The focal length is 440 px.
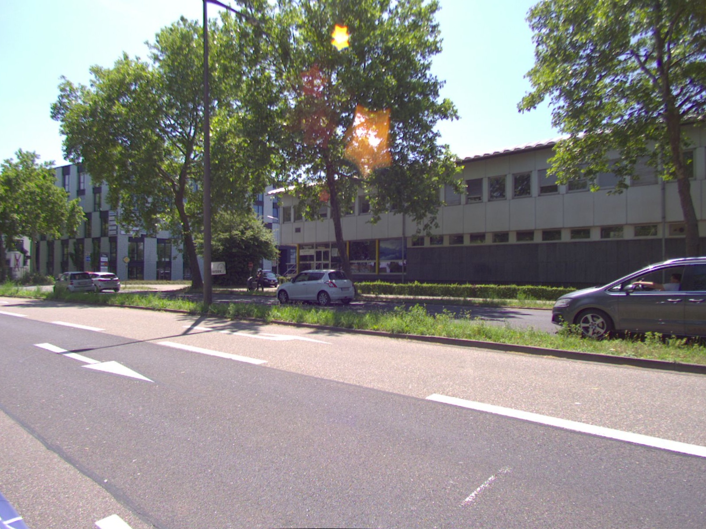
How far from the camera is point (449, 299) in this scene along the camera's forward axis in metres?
20.3

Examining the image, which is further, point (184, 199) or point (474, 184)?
point (184, 199)

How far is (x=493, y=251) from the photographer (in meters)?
28.7

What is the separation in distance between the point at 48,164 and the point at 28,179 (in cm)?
1192

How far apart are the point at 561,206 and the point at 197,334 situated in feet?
73.6

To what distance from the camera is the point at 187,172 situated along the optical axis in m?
28.7

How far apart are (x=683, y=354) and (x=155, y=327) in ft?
37.2

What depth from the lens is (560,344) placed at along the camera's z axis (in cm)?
804

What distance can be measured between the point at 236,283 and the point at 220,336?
36.4 meters

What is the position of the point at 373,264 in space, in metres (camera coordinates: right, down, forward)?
(1.68, 0.00, 38.20)

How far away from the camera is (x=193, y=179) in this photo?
31.4 m

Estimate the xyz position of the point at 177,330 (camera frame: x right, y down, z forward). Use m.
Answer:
(-4.49, 1.65, 10.97)

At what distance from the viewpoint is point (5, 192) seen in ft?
154

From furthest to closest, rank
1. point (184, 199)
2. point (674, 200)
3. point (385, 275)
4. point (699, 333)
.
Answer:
point (385, 275) → point (184, 199) → point (674, 200) → point (699, 333)

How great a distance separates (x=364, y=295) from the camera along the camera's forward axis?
18.6 m

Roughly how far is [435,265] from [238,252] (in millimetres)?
21762

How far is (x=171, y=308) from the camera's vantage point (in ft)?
51.6

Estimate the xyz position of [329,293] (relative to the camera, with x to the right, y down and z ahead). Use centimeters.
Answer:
(-99, 116, 1809)

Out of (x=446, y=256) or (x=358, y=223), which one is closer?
(x=446, y=256)

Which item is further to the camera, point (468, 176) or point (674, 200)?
point (468, 176)

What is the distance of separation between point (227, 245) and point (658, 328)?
3922 cm

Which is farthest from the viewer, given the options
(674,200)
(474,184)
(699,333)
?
(474,184)

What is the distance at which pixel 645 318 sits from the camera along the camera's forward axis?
909 centimetres
